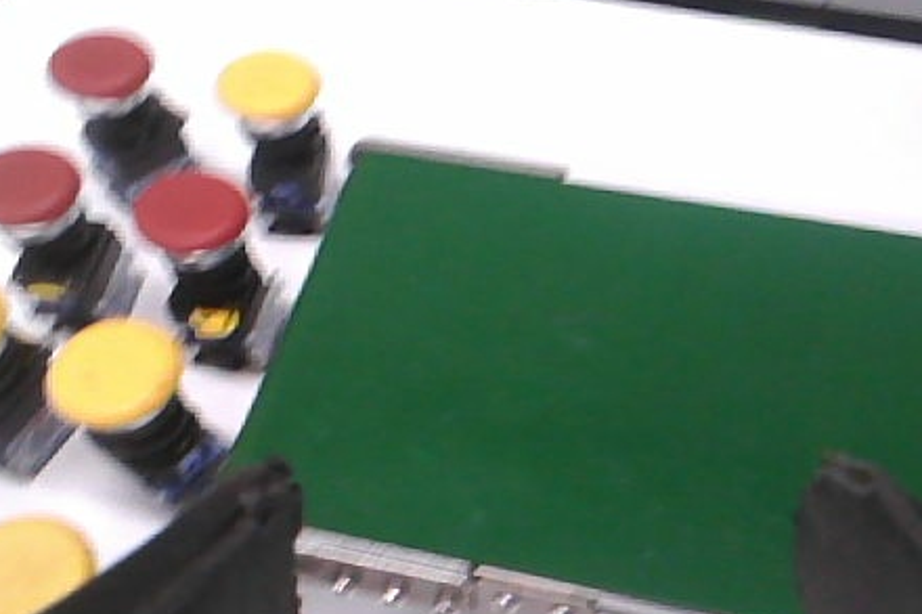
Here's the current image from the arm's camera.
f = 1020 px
breadth of the round glossy red mushroom-cap button @ 103,63	3.5cm
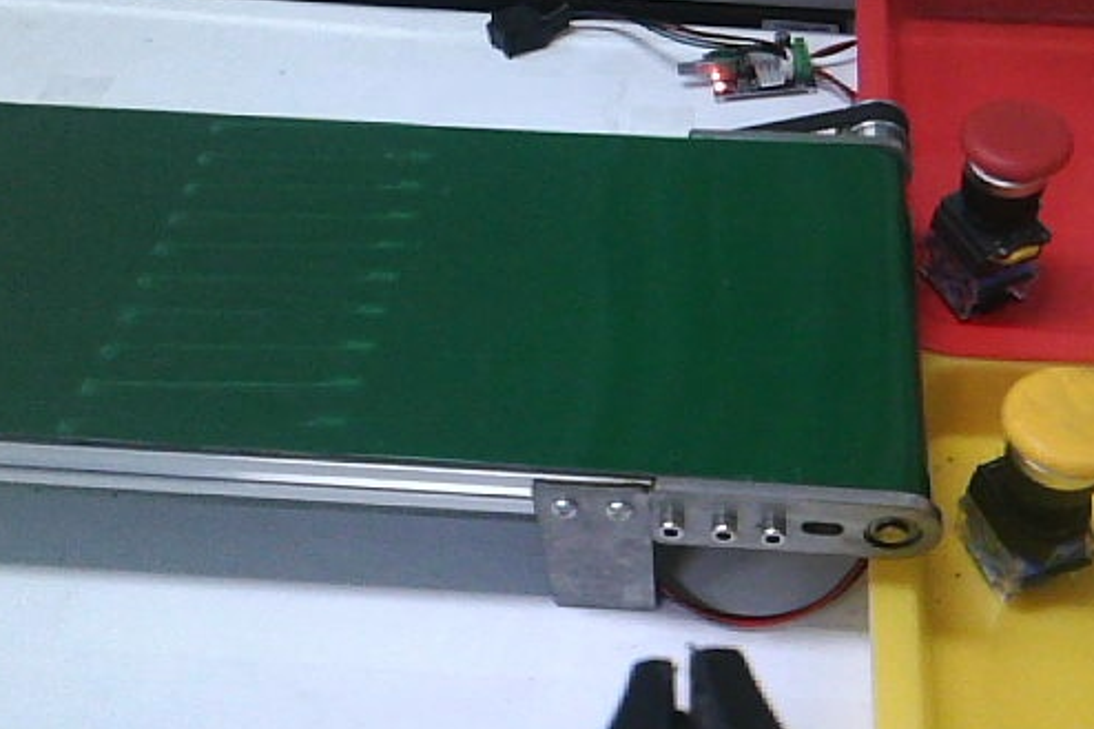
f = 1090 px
breadth of the red button @ 1017,140	3.7cm
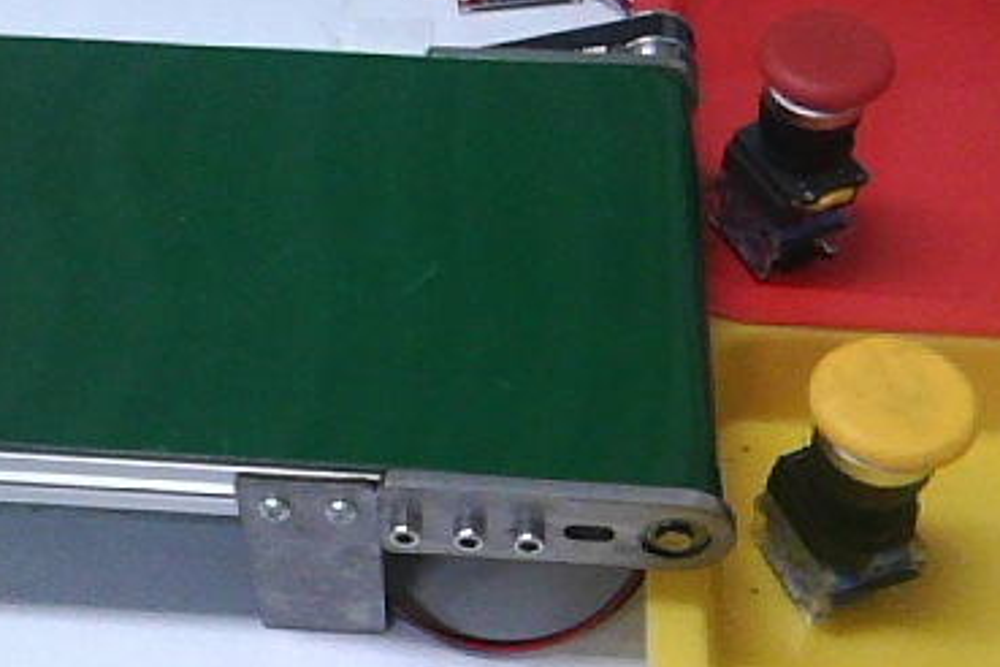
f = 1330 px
breadth of the yellow button @ 890,402	3.7cm
